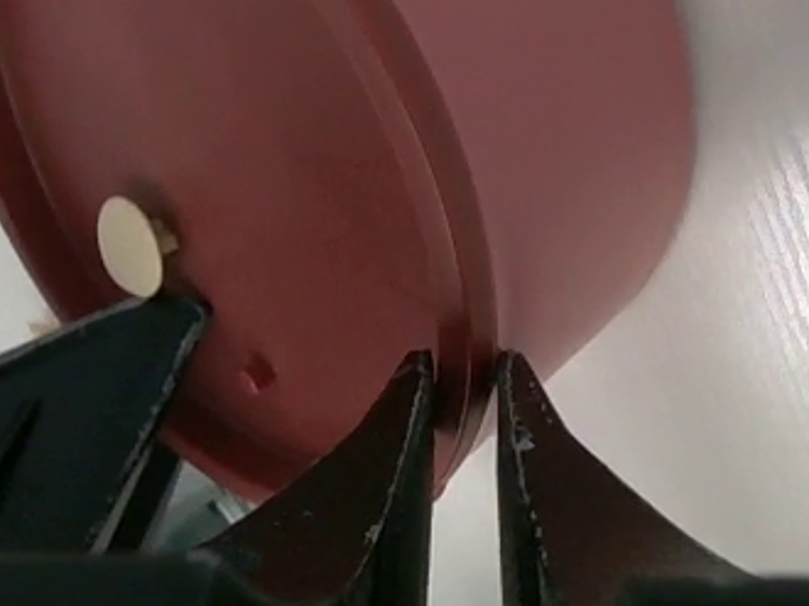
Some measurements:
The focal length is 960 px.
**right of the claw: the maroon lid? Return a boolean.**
false

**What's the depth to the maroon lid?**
16.0 cm

